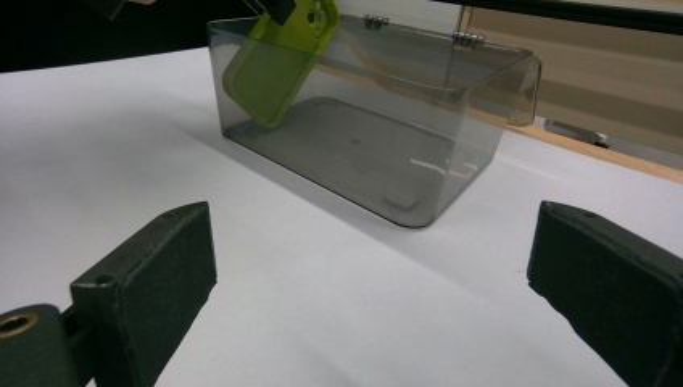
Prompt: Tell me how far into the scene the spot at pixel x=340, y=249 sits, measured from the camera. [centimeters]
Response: ~22 cm

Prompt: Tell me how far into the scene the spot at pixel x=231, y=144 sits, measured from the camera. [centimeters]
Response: ~32 cm

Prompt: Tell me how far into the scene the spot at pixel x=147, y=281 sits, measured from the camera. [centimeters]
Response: ~6 cm

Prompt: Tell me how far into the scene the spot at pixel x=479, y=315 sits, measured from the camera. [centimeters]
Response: ~18 cm

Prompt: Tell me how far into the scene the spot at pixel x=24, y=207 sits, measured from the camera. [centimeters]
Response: ~23 cm

